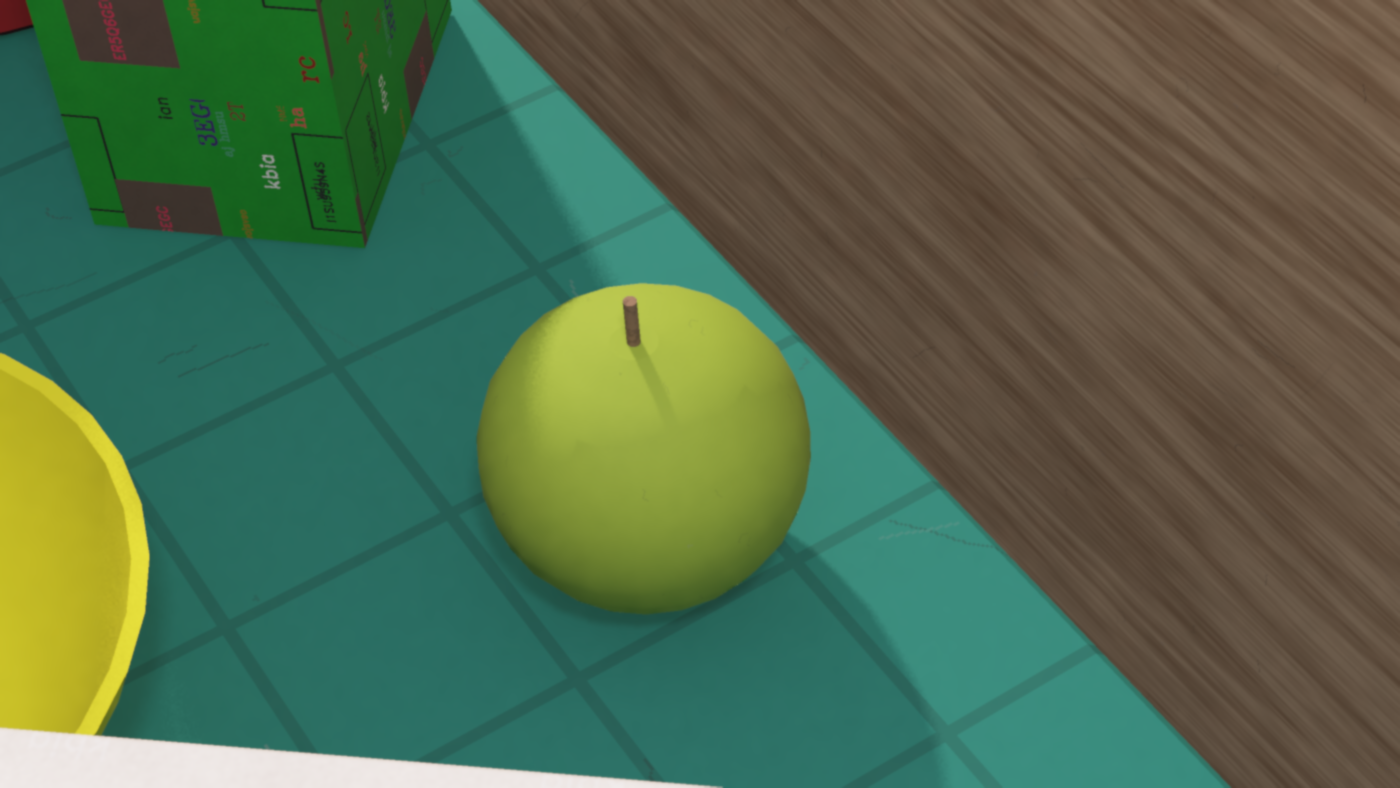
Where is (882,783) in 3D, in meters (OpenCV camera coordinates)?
(0.032, 0.068, 0.453)

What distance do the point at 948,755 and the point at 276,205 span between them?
0.621 ft

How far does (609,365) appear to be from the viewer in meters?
0.448

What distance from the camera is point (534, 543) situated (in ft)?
1.491

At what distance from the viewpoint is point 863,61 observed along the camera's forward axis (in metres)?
0.995

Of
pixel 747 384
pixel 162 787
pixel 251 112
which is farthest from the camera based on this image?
pixel 251 112

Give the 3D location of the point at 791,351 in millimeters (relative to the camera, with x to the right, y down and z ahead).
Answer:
(18, -9, 524)

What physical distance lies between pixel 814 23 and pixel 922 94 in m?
0.072

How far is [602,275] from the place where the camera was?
1.775 ft

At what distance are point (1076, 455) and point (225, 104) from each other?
526 mm

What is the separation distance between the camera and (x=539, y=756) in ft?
1.510

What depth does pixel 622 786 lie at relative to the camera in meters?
0.251

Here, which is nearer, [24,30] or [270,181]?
[270,181]

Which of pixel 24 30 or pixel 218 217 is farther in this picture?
pixel 24 30

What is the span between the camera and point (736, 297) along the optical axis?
21.05 inches

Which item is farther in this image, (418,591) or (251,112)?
(251,112)

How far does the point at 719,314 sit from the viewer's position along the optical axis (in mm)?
460

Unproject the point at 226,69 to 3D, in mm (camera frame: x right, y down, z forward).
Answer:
(-94, -65, 517)

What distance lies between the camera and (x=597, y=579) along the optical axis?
0.453 m

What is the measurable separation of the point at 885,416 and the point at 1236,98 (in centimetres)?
35.9

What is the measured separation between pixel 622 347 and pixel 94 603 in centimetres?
10.4

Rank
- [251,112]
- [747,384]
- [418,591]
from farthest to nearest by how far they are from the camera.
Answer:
[251,112], [418,591], [747,384]
